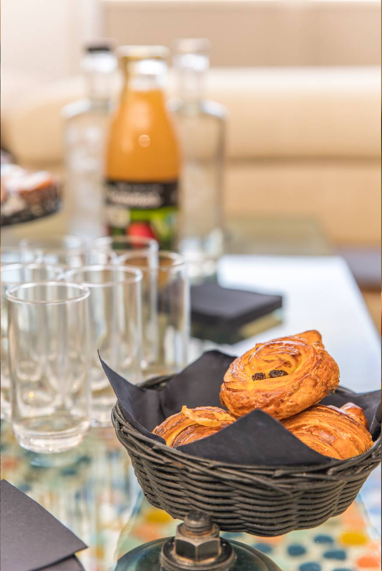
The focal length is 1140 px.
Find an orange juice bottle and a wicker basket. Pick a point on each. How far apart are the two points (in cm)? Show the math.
Orange juice bottle: pixel (142, 152), depth ≈ 134.0 cm
Wicker basket: pixel (244, 486), depth ≈ 71.7 cm
Gap in the image plane ≈ 29.8 cm
Depth gap = 134.0 - 71.7 = 62.3 cm
Straight-line distance = sqrt(gap in the image plane^2 + depth gap^2) = sqrt(29.8^2 + 62.3^2) = 69.1 cm
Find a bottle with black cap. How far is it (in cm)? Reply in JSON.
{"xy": [89, 140], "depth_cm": 154.7}
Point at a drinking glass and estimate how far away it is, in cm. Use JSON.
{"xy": [48, 365], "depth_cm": 89.3}
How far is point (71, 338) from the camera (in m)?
0.867
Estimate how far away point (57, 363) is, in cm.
88.0
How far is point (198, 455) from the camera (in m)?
0.723
